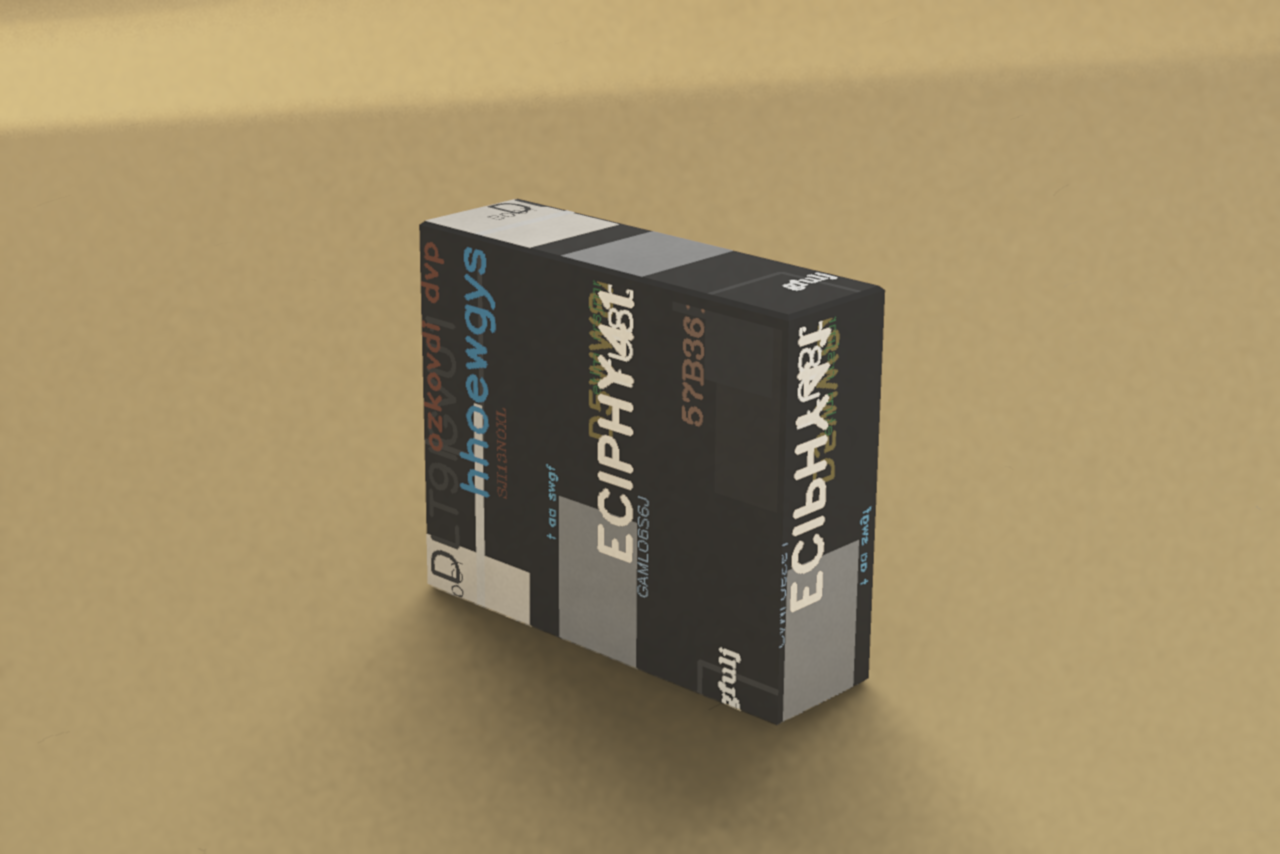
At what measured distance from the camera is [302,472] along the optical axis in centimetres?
54.2

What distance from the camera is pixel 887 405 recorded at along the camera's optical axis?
59.0 centimetres

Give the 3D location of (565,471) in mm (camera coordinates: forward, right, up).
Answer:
(444, -14, -8)

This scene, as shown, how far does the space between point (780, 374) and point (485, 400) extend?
0.075 metres

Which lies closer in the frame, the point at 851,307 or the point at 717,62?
the point at 851,307

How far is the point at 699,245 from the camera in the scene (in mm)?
440

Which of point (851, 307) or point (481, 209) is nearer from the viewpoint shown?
point (851, 307)

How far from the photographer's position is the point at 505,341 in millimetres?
447

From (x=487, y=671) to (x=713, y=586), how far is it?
48 millimetres

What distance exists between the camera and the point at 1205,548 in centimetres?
50.3

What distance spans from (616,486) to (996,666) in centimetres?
7.9

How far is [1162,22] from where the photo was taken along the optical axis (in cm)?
112.1

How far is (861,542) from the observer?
42.8 centimetres

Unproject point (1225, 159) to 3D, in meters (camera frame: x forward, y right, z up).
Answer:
(0.850, 0.208, 0.095)

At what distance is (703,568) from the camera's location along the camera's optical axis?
425mm

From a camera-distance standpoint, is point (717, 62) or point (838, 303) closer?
point (838, 303)

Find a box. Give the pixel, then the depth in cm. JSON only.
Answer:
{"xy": [654, 449], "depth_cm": 42.6}

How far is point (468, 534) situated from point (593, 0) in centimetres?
73.9
